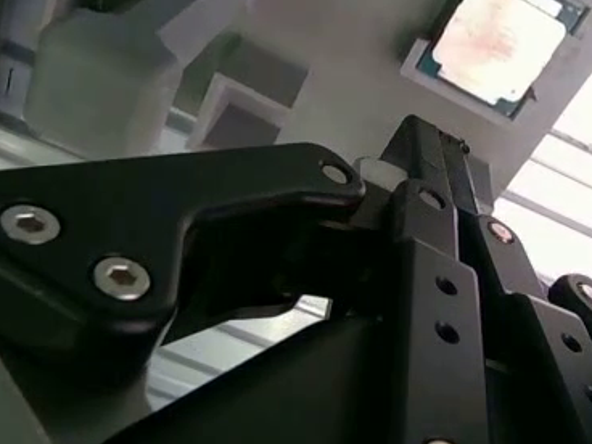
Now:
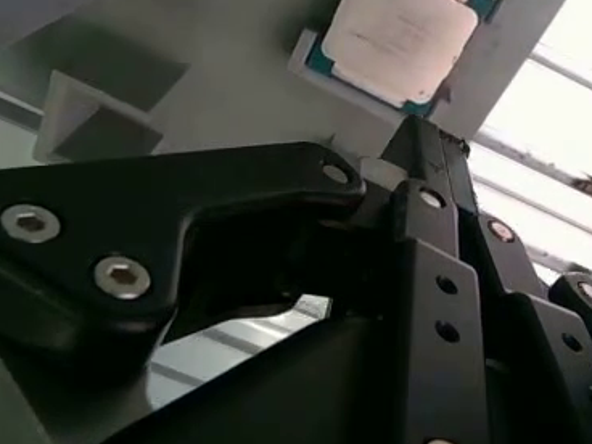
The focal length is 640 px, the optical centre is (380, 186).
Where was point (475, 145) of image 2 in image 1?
[548, 138]
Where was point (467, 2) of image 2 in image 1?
[557, 17]
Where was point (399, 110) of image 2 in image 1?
[493, 107]
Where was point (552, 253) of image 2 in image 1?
out of view
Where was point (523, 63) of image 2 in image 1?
out of view
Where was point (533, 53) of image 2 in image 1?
out of view
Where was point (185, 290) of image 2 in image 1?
on the gripper
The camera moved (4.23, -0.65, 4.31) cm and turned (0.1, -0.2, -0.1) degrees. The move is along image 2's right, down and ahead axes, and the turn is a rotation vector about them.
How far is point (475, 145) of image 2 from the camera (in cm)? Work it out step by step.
Match in image 1: (548, 138)
Lens distortion: small
Without the rotation = (548, 138) rotated by (-0.1, 0.2, 0.1) degrees = (550, 139)
Shift in x = 550 - 475 = 75 px
Pixels from centre = 550 - 380 = 170 px
Depth = (focal length * move right - pixels from centre * move ahead) / shift = (640 * 4.23 - 170 * 4.31) / 75 = (2707.2 - 732.7) / 75 = 1974.5 / 75 = 26.3 cm
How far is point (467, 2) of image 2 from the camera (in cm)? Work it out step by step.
Match in image 1: (557, 17)
Lens distortion: small
Without the rotation = (557, 17) rotated by (-0.1, 0.2, 0.1) degrees = (560, 18)
Shift in x = 560 - 467 = 93 px
Pixels from centre = 560 - 380 = 180 px
Depth = (focal length * move right - pixels from centre * move ahead) / shift = (640 * 4.23 - 180 * 4.31) / 93 = (2707.2 - 775.8) / 93 = 1931.4 / 93 = 20.8 cm
